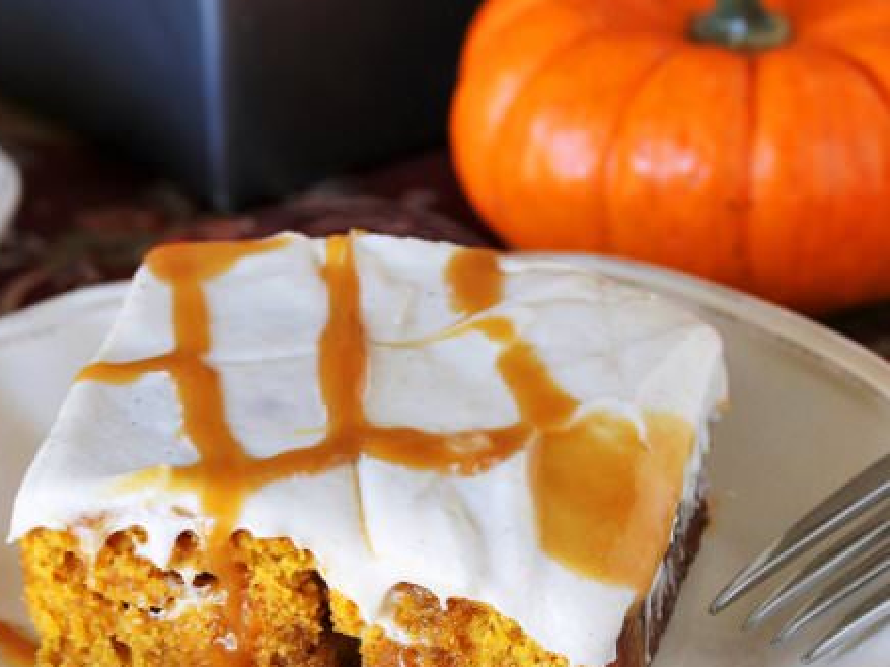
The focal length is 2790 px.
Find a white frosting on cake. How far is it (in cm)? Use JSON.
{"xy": [400, 388], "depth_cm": 36.1}
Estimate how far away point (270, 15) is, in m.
0.481
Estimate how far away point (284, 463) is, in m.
0.347
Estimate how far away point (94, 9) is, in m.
0.505
